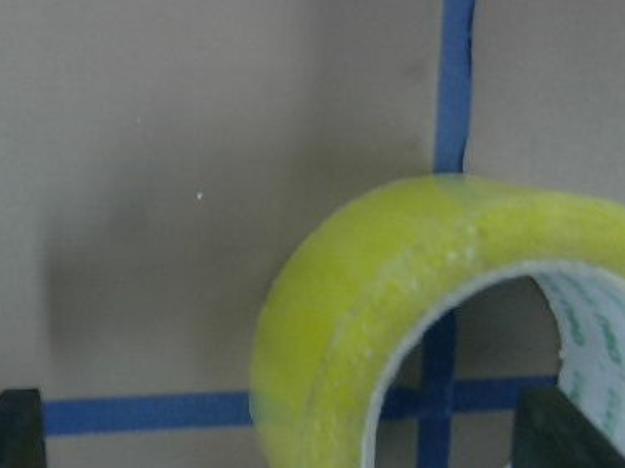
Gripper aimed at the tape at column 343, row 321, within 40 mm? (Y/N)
Y

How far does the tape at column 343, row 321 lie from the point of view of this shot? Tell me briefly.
The camera is 165 mm from the tape at column 343, row 321.

